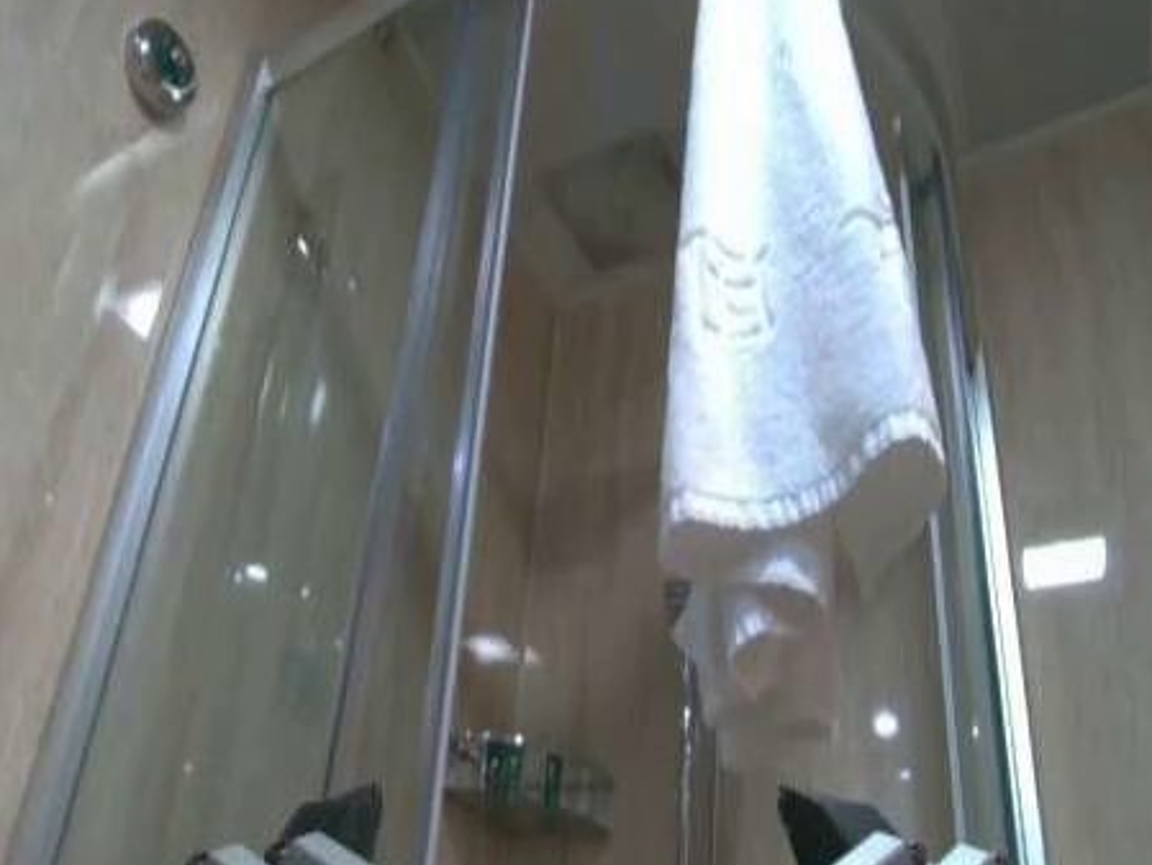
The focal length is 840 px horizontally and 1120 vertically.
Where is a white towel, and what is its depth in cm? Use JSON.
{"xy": [801, 445], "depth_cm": 59.4}
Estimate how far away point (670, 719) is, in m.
1.44
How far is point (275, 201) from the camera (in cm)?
115.5
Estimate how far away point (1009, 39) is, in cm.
137.5
